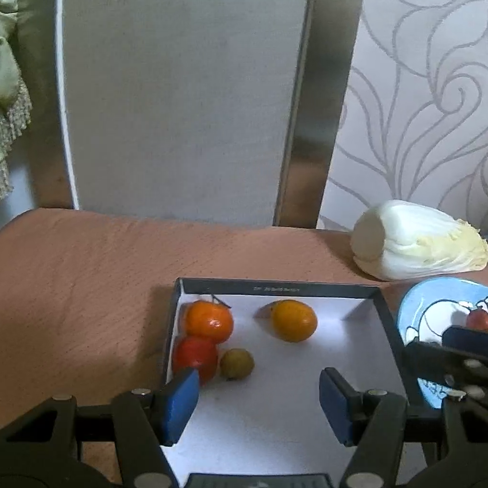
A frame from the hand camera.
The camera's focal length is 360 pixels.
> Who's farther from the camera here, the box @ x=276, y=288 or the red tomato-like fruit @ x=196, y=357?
The box.
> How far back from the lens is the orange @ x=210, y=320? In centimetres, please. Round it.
26 cm.
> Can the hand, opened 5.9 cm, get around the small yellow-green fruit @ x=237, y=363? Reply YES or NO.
YES.
